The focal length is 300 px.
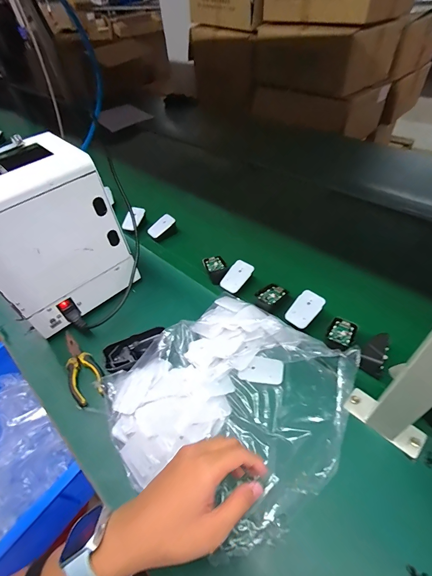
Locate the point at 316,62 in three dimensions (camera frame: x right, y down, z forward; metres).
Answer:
(0.424, -0.952, 1.258)

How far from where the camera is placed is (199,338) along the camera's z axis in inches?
19.78

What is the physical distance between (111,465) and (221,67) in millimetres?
1848

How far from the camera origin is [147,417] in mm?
422

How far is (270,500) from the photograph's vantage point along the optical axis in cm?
36.1

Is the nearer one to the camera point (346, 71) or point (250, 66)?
point (346, 71)

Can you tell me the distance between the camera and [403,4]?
117.9cm

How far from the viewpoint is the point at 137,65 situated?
5.112ft

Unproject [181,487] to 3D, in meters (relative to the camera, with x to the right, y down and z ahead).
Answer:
(-0.031, 0.184, 0.274)

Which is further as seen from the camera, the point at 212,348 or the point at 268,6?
the point at 268,6

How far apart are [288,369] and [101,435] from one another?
0.299m

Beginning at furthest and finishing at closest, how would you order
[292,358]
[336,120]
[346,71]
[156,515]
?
[336,120] > [346,71] > [292,358] > [156,515]

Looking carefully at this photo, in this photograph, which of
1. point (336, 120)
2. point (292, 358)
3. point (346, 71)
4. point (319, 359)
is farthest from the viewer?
point (336, 120)

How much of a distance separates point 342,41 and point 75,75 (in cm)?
129.0

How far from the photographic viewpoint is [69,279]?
523 millimetres

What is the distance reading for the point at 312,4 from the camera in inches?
46.32

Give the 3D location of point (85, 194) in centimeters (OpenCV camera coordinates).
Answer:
(-20.3, -14.5, 46.4)

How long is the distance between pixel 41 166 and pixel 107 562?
0.477 metres

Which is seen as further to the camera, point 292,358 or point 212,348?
point 212,348

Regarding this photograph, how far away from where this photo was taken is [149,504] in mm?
275

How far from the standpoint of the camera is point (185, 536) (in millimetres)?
260

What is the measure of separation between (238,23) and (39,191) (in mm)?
1679

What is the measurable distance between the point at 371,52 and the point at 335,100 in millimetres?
200
